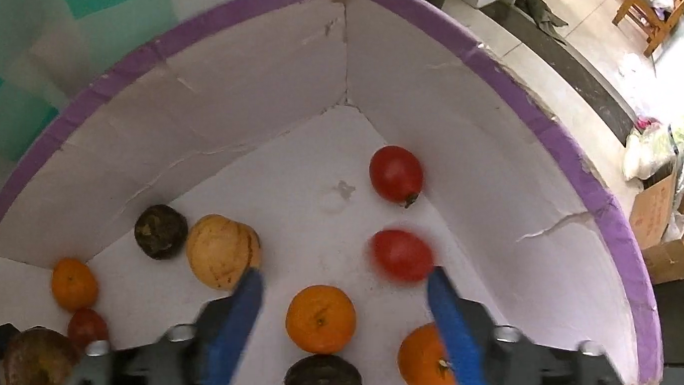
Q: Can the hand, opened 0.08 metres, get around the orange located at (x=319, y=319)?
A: yes
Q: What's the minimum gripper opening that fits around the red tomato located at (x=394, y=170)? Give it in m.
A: about 0.036 metres
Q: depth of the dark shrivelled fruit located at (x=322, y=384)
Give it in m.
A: about 0.144 metres
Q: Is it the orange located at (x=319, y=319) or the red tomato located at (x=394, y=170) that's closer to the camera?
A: the orange
